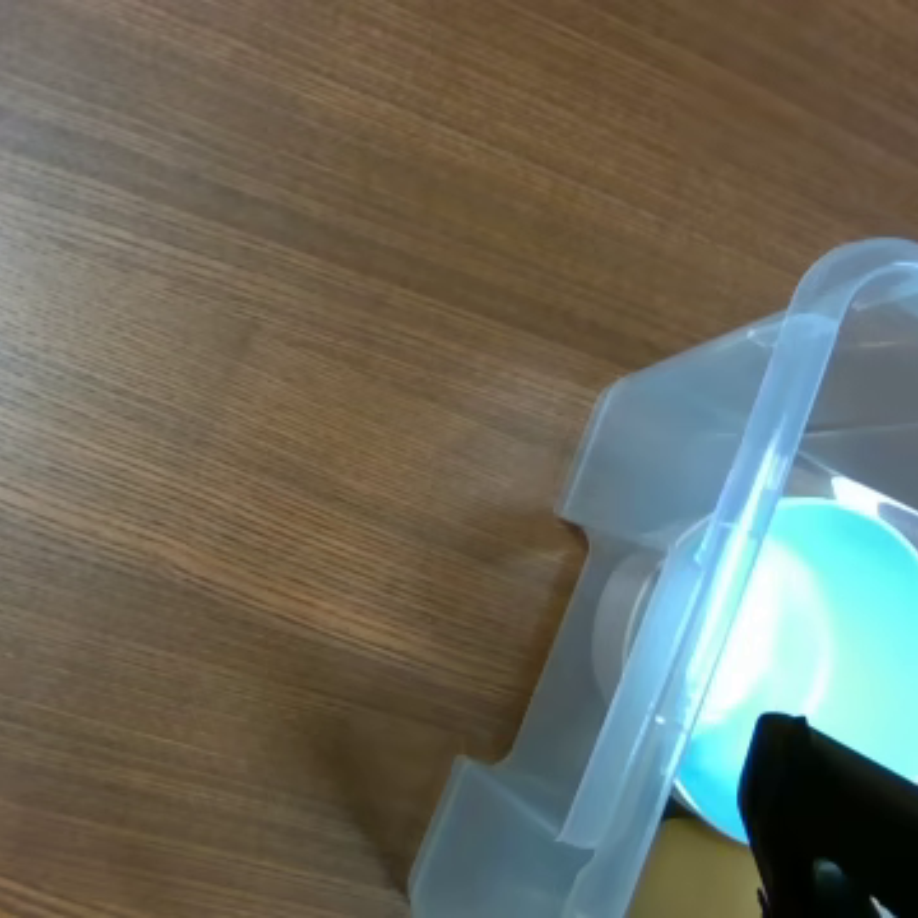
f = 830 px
**Question:** Please estimate how far the container near [906, 399] lies ahead of the gripper tips along its pointing axis. (in cm)
**Answer:** 18.5

**Question:** Should the end effector go left or right so it's aligned with the container near [906, 399]?
**Answer:** right

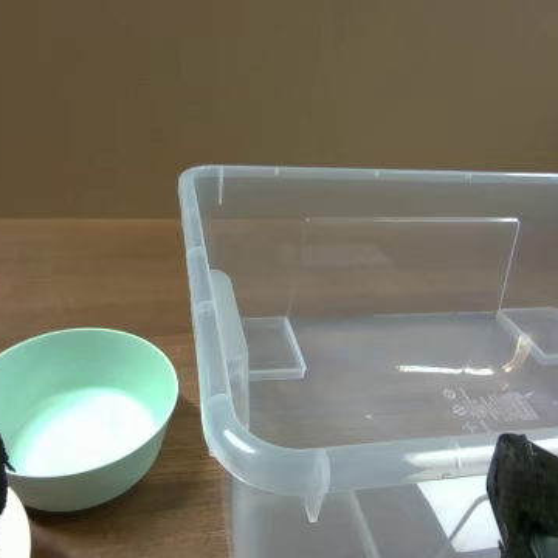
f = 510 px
**Question:** Please estimate how far the container near [437, 310] lies ahead of the gripper tips along its pointing axis. (in cm)
**Answer:** 31.4

**Question:** Should the end effector go left or right so it's aligned with the container near [437, 310]?
**Answer:** right

